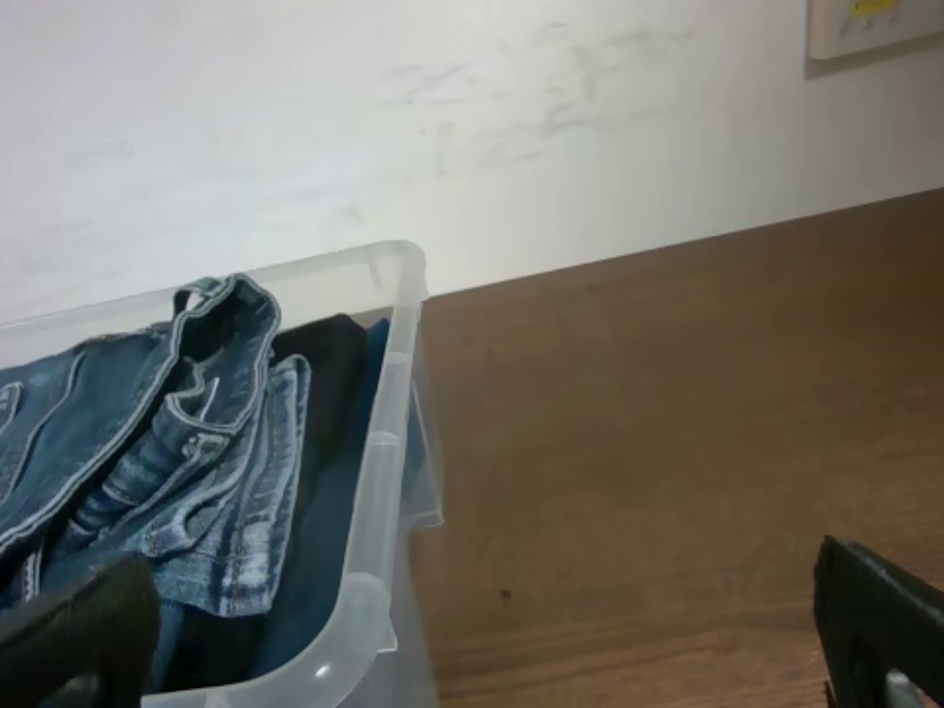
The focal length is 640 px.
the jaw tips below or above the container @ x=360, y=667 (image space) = above
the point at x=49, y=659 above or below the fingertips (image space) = below
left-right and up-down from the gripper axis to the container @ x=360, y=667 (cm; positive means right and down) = -2.3, 5.6
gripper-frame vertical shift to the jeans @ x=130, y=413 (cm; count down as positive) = 5.1
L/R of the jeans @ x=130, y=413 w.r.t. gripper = left
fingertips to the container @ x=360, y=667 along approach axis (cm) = 3.1
